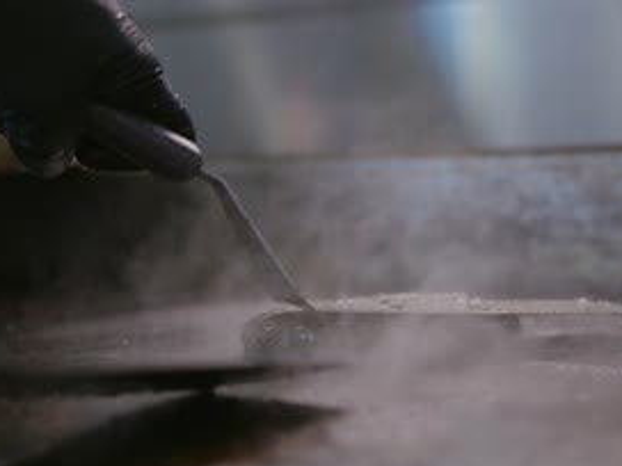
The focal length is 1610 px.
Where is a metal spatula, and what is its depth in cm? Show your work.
Location: (184, 170)
Opposite edges: (94, 106), (312, 307)
Apparent size = √((312 - 94)² + (307 - 106)²) = 297 px
Physical size ≈ 22.3 cm
Depth = focal length · physical size / apparent size = 1610 · 22.3 / 297 = 120.9 cm
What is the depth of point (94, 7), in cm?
123.4
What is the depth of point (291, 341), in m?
1.182
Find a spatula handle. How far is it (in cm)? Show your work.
Location: (145, 142)
Opposite edges: (88, 115), (200, 170)
Apparent size = √((200 - 88)² + (170 - 115)²) = 125 px
Physical size ≈ 9.4 cm
Depth = focal length · physical size / apparent size = 1610 · 9.4 / 125 = 121.1 cm
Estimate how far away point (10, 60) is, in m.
1.222
